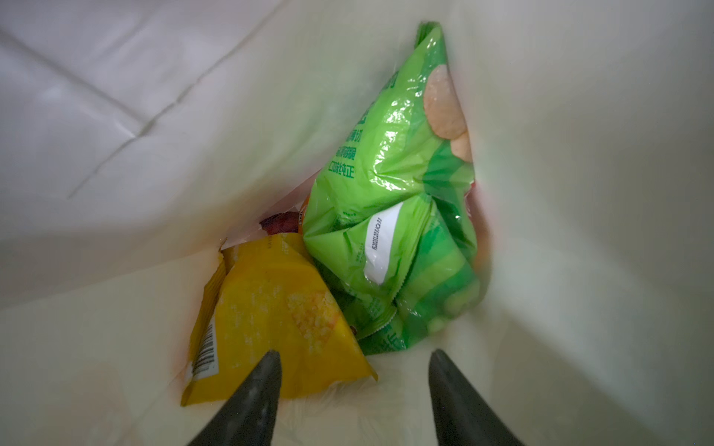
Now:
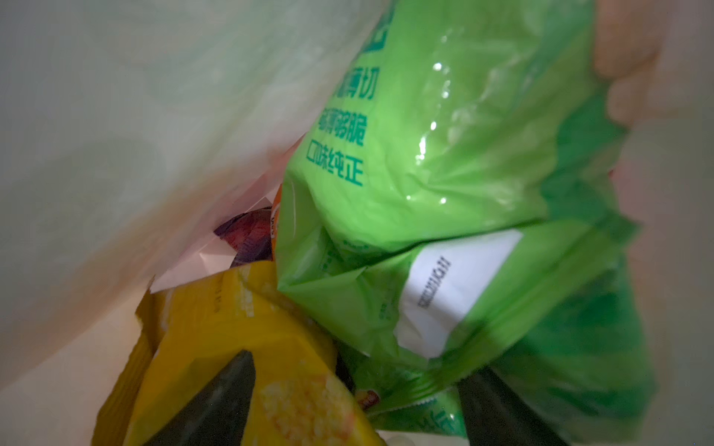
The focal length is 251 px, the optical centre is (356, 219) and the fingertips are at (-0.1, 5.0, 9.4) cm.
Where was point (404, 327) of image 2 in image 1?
[367, 264]
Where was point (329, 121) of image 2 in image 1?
[341, 152]
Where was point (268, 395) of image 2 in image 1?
[291, 299]
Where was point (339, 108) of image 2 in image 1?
[346, 146]
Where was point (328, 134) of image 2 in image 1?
[340, 157]
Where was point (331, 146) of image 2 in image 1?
[340, 162]
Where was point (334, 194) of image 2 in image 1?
[341, 184]
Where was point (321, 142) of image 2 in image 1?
[336, 161]
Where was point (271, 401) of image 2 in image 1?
[292, 303]
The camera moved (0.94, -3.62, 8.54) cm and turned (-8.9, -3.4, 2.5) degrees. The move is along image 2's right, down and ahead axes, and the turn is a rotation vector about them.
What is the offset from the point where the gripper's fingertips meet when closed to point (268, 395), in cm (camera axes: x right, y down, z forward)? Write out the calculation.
Same point in image 1: (291, 299)
Lens distortion: small
With the camera's turn undone = (291, 299) rotated by (8.9, 3.4, -2.5) degrees = (311, 259)
Shift in y = 259 − 395 = -136 px
Pixels from centre = 259 − 219 = 40 px
Depth = (focal length × move down − pixels from centre × move ahead) ÷ shift = (251 × (-3.62) − 40 × 8.54) ÷ (-136) = (-908.62 − 341.6) ÷ (-136) = -1250.22 ÷ (-136) = 9.2 cm
Right of the camera ≈ -3.2 cm
Down from the camera ≈ 6.1 cm
Offset = (right, down, depth) − fingertips = (-3.2, 6.1, 9.2) − (-0.1, 5.0, 9.4) = (-3.1, 1.1, -0.2) cm
Would closing now pinch that exact spot? maybe
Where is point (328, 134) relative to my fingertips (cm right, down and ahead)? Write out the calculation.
Same point in image 1: (340, 157)
Lens distortion: small, but non-square pixels can throw off triangulation
Depth by eye ≈ 7.8 cm
Right of the camera = (x − centre x) × depth ÷ focal length = (328 − 356) × 7.8 ÷ 251 = -0.9 cm
Down from the camera = (y − centre y) × depth ÷ focal length = (134 − 219) × 7.8 ÷ 251 = -2.6 cm
Offset = (right, down, depth) − fingertips = (-0.9, -2.6, 7.8) − (-0.1, 5.0, 9.4) = (-0.8, -7.6, -1.6) cm
Would closing now pinch that exact spot? no
